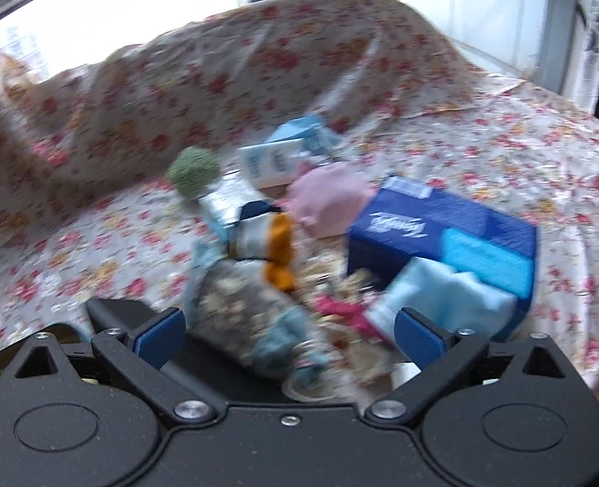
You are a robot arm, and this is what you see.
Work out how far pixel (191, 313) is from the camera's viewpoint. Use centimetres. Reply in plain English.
The camera is separated from pixel (191, 313) by 24.1 centimetres.

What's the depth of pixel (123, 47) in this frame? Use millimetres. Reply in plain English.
The distance from the camera to pixel (123, 47) is 373 millimetres.

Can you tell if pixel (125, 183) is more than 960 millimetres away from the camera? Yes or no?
No

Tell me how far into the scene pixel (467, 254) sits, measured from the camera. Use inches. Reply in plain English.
From the lens, pixel (467, 254) is about 9.0 inches away.

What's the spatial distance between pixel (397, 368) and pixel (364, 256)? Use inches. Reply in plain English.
The distance separating pixel (397, 368) and pixel (364, 256) is roughly 3.5 inches.

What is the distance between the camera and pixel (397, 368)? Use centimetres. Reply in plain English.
The camera sees pixel (397, 368) at a depth of 21.9 centimetres.

